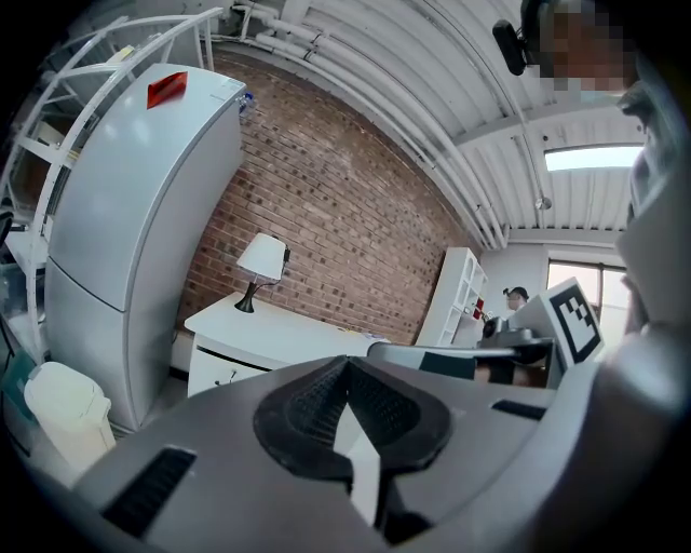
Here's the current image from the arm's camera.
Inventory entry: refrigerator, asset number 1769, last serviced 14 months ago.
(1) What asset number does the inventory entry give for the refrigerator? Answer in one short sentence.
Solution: The refrigerator's asset number is 1769.
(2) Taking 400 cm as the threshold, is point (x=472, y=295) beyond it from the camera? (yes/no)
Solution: No.
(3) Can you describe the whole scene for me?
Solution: This is a wide fisheye view of an indoor room with a brick wall and a white ceiling with exposed pipes. A tall grey fridge stands on the left, near a white cabinet with a lamp on it, and there are white shelves and a window further back. The gripper fills the bottom of the view, and a person with a blurred face is at the upper right.
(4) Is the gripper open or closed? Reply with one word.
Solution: Closed
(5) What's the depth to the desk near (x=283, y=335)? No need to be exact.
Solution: Roughly 66 cm.
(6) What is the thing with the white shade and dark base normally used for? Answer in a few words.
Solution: Lighting up a room
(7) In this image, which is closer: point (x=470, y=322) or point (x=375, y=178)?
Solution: Point (x=375, y=178).
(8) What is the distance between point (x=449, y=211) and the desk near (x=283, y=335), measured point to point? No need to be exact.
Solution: Roughly 235 cm.
